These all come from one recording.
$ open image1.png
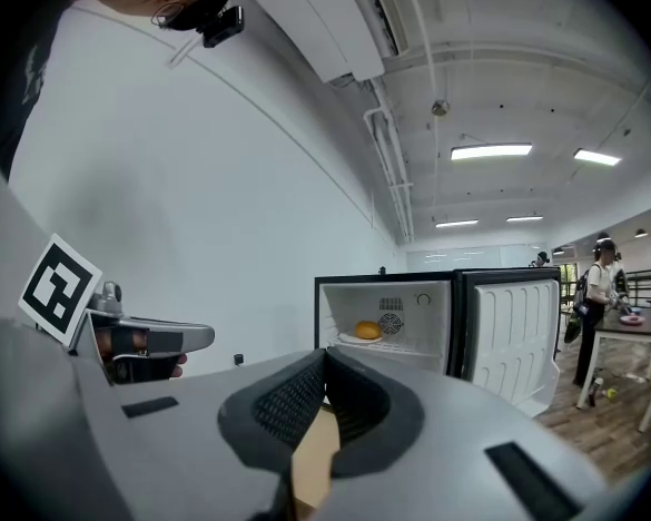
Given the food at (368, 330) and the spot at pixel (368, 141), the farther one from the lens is the spot at pixel (368, 141).
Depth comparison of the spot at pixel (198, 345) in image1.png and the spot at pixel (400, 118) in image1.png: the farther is the spot at pixel (400, 118) in image1.png.
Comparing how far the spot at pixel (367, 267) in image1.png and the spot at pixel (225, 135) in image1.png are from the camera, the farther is the spot at pixel (367, 267) in image1.png.
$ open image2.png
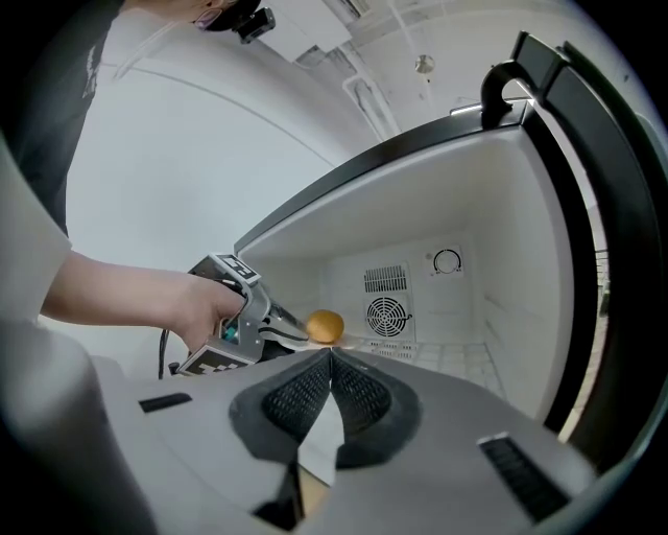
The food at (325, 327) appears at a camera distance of 0.25 m.
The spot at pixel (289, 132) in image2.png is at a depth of 0.80 m.
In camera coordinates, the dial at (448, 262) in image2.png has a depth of 0.22 m.
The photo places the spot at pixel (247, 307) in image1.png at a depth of 0.61 m.
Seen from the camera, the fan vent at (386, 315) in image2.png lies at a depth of 0.28 m.
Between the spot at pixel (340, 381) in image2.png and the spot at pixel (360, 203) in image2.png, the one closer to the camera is the spot at pixel (340, 381) in image2.png.
